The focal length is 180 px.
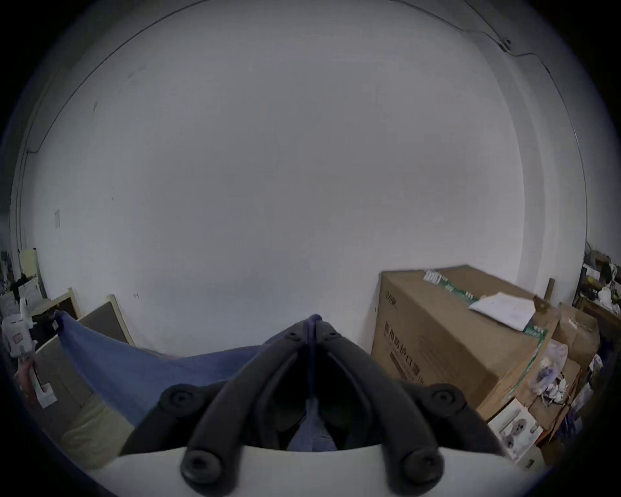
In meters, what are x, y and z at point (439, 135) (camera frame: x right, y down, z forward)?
(0.590, -0.516, 0.597)

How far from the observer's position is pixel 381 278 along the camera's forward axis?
0.703 metres

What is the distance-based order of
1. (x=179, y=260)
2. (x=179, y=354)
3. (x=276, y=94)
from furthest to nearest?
1. (x=179, y=354)
2. (x=179, y=260)
3. (x=276, y=94)

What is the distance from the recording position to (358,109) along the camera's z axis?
57.6 cm

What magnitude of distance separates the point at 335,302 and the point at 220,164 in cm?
71.0

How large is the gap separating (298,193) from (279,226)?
137 mm

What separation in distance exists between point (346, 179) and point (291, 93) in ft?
1.371

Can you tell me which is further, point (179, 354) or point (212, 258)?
point (179, 354)

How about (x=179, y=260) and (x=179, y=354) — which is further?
(x=179, y=354)

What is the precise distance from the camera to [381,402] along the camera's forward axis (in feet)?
0.139

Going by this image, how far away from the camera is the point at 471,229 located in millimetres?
682

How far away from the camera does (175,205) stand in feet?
1.986

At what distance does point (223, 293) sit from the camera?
2.262 feet

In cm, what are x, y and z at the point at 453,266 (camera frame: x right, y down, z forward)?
(69.6, 8.4, 71.4)

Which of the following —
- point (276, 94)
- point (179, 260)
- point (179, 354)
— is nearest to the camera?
point (276, 94)

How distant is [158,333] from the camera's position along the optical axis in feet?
2.343

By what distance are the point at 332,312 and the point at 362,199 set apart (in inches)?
18.64

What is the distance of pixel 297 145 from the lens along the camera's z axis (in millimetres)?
599

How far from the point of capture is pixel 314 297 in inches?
28.31

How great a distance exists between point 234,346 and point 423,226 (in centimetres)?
100.9

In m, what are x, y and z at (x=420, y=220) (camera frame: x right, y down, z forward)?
(0.460, -0.117, 0.676)

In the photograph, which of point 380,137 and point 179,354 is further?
point 179,354

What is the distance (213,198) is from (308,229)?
1.249 feet
